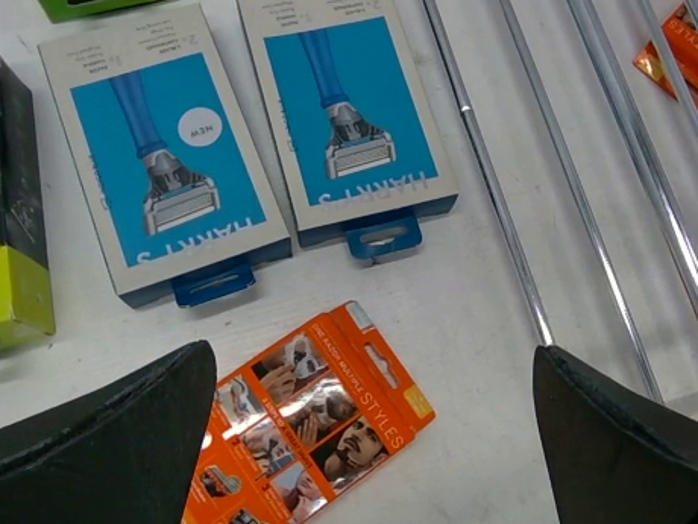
Okay, point (9, 347) versus point (434, 6): which one's closer to the camera?
Options: point (9, 347) | point (434, 6)
Answer: point (9, 347)
What distance is point (59, 375) from the camera at?
Options: 23 inches | 50 inches | 15 inches | 34 inches
Answer: 15 inches
Which one is more in the foreground, point (31, 281) or point (651, 231)?
Options: point (651, 231) | point (31, 281)
Answer: point (31, 281)
What's the range from the camera to point (237, 321)?
Options: 29 inches | 9 inches | 16 inches | 5 inches
Answer: 16 inches
what is distance of point (191, 318) to the camera
Options: 8 inches | 16 inches | 6 inches | 11 inches
Answer: 16 inches
